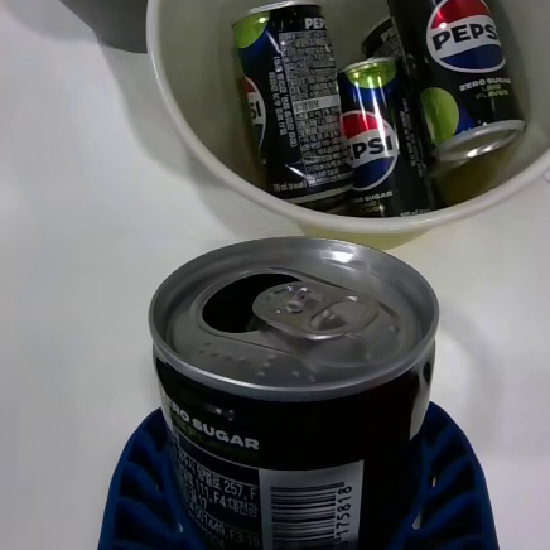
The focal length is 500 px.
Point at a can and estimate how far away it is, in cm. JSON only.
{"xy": [450, 44], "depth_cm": 26.1}
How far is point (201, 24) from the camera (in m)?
0.266
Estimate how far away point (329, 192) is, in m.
0.268
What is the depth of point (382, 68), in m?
0.268
